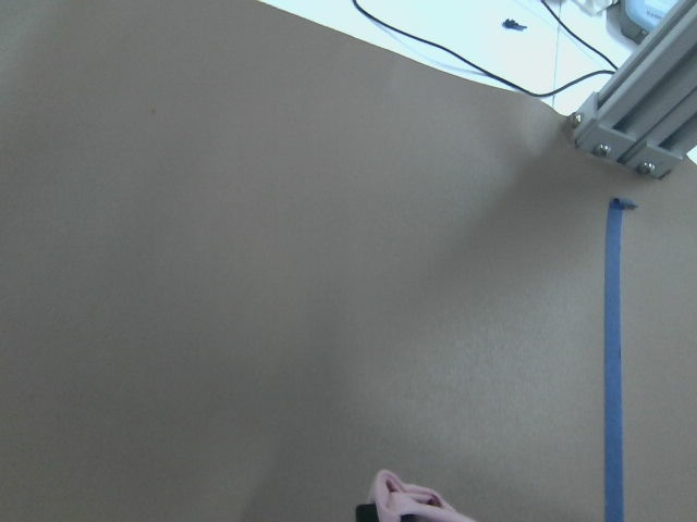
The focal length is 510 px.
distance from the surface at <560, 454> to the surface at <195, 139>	25 cm
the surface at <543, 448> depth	24 cm
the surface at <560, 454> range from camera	24 cm
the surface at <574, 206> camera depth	31 cm
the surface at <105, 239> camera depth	24 cm
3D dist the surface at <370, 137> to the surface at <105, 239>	16 cm
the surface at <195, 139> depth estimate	28 cm
